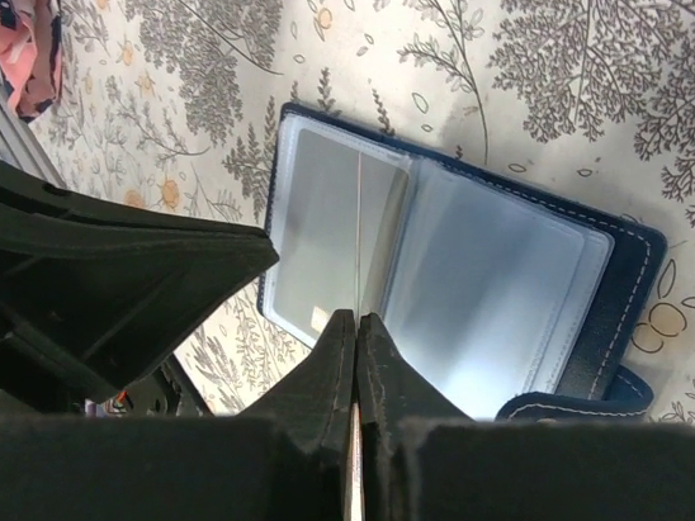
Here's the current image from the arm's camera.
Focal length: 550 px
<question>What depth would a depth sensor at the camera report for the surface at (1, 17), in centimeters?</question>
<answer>39.2 centimetres, roughly.</answer>
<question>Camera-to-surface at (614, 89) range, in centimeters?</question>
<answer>I'd estimate 14.5 centimetres.</answer>
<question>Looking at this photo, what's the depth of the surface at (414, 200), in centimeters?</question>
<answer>Somewhere near 18.9 centimetres.</answer>
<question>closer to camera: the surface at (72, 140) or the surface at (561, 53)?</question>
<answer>The surface at (561, 53), by the look of it.</answer>
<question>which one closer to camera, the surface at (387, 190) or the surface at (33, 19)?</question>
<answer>The surface at (387, 190), I think.</answer>
